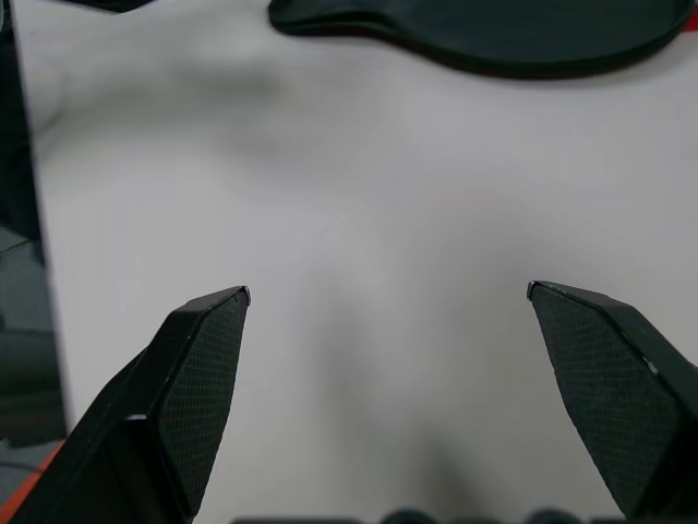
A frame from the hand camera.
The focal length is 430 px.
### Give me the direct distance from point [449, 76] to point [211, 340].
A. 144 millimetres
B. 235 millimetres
B.

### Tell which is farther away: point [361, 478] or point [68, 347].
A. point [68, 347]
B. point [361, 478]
A.

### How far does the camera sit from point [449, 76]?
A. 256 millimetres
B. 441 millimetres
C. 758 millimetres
A.

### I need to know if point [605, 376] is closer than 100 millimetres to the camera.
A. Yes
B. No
A.

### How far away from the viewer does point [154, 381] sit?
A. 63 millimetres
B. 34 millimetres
A.

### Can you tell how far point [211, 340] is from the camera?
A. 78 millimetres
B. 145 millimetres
A.

